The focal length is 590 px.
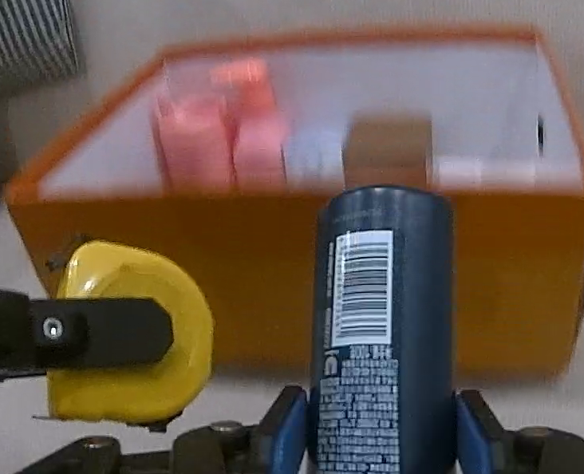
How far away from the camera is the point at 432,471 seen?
0.12 meters

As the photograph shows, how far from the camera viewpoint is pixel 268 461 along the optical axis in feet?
0.32

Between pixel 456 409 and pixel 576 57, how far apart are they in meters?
0.37

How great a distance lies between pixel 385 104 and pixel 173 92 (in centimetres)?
17.0

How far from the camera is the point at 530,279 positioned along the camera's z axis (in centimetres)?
25.9

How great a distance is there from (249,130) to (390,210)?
323 mm

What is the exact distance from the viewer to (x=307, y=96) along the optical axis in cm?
46.0

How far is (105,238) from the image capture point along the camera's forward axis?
29.8 cm

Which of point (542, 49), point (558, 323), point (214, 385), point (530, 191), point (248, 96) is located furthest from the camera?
point (248, 96)

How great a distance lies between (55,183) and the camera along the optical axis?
1.111 ft

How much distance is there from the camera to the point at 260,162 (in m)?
0.46

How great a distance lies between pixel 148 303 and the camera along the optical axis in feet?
0.55

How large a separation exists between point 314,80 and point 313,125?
37 mm

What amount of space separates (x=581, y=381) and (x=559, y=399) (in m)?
0.02

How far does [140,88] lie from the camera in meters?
0.43

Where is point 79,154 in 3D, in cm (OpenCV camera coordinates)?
(-13.3, -5.2, 36.1)

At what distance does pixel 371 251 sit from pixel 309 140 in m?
0.33

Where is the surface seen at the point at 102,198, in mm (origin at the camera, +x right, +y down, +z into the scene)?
(-92, -19, 283)

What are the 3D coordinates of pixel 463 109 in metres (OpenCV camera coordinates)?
(0.125, -0.096, 0.435)

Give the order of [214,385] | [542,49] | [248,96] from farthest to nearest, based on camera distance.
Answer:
[248,96] > [542,49] > [214,385]

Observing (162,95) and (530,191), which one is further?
(162,95)

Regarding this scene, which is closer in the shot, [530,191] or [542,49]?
[530,191]

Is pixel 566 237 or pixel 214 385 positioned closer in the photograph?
pixel 566 237
